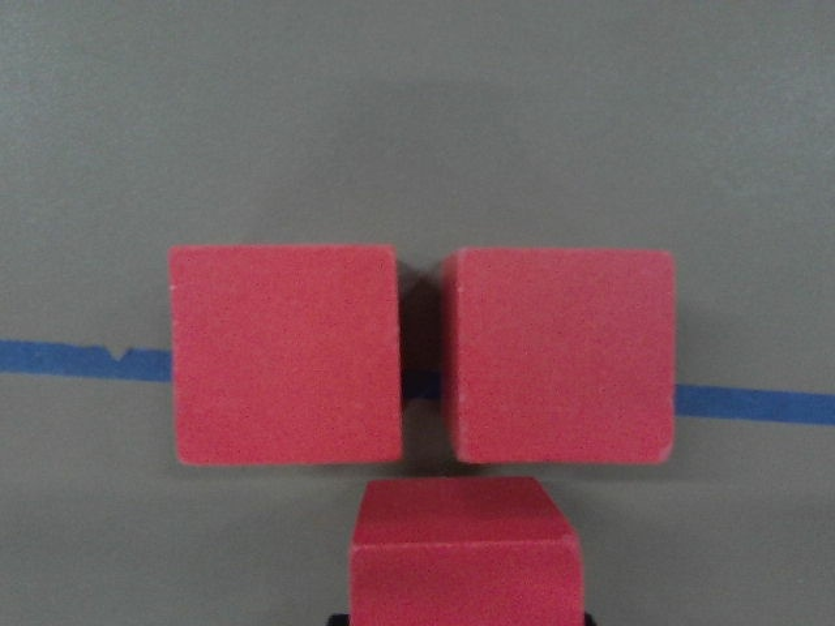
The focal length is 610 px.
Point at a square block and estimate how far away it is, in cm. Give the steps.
Location: (448, 551)
Edges: (351, 551), (579, 551)
Span in the image = 579 − 351 = 228 px
Actual span ≈ 4.8 cm
Depth = focal length × actual span / span in the image = 610 × 4.8 / 228 = 12.8 cm
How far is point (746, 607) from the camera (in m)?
0.197
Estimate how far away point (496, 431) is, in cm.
14.0
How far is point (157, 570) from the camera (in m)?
0.188
